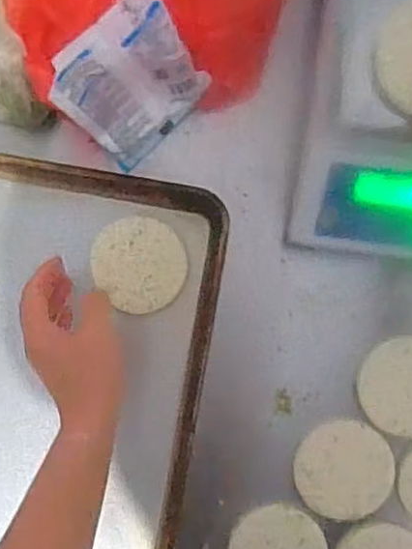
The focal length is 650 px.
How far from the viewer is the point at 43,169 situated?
24.87 inches

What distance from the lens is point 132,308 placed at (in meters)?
0.645

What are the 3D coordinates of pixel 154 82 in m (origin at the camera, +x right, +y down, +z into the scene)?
(-0.048, -0.173, 0.604)

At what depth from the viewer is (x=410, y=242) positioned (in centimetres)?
63.1

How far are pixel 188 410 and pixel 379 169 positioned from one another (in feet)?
0.941

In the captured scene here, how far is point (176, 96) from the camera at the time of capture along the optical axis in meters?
0.630

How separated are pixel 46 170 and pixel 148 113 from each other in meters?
0.113

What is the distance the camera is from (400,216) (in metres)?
0.613

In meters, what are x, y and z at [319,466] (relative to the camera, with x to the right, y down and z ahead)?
(0.112, 0.191, 0.635)

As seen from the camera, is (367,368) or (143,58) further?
(367,368)

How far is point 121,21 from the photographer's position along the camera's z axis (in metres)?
0.536

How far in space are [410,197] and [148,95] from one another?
0.257 metres

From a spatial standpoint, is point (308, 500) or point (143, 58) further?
point (308, 500)

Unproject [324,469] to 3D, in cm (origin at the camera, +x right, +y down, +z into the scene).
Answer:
(11.7, 19.3, 63.4)

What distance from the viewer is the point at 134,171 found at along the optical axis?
67.0 cm

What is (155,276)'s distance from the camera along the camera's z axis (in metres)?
0.646

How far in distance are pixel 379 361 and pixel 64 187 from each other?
0.359m

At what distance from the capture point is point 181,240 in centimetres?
64.8

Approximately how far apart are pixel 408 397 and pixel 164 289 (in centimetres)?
26.4

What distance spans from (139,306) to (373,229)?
237mm
